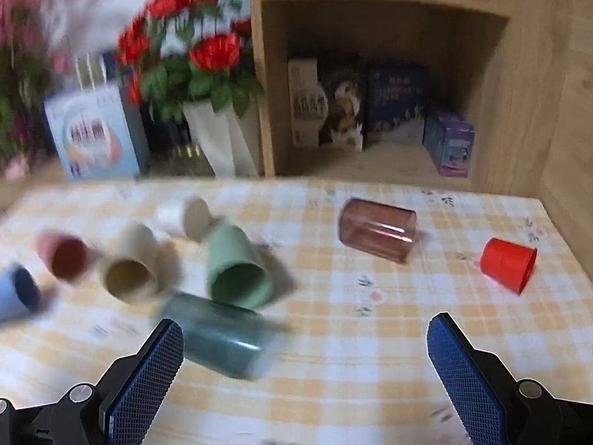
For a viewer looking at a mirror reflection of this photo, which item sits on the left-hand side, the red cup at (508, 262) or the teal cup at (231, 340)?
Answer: the red cup
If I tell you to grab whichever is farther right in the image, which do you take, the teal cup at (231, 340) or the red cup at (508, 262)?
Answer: the red cup
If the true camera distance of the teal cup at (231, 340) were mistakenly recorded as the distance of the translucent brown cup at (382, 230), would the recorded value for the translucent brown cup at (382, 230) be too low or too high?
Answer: too low
